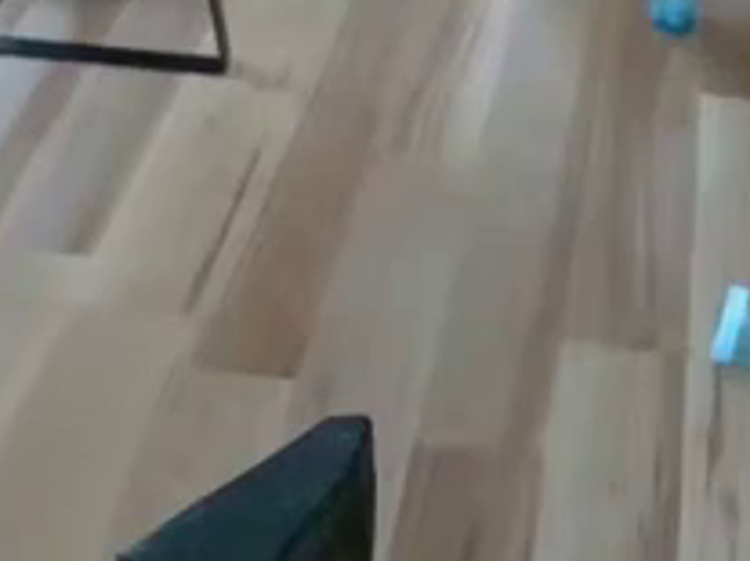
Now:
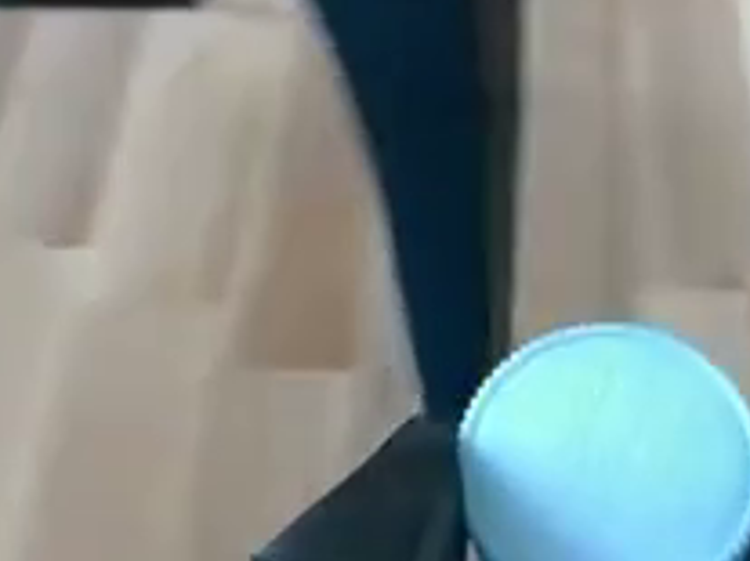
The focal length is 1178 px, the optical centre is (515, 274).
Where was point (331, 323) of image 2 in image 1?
[286, 341]
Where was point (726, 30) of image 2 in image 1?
[684, 133]
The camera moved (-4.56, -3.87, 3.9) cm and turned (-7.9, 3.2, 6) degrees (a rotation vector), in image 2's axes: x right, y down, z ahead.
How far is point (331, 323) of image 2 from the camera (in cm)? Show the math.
In image 1: (286, 341)
Lens distortion: small
Without the rotation = (286, 341) rotated by (7.9, -3.2, -6) degrees = (217, 206)
Shift in y = 206 - 323 = -117 px
Pixels from centre = 206 - 274 = -68 px
Depth = (focal length * move down - pixels from centre * move ahead) / shift = (1178 * (-3.87) - (-68) * 3.9) / (-117) = (-4558.86 - (-265.2)) / (-117) = -4293.66 / (-117) = 36.7 cm
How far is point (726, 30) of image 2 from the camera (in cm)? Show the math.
In image 1: (684, 133)
Lens distortion: small
Without the rotation = (684, 133) rotated by (7.9, -3.2, -6) degrees = (596, -48)
Shift in x = 596 - 726 = -130 px
Pixels from centre = 596 - 515 = 81 px
Depth = (focal length * move right - pixels from centre * move ahead) / shift = (1178 * (-4.56) - 81 * 3.9) / (-130) = (-5371.68 - 315.9) / (-130) = -5687.58 / (-130) = 43.8 cm
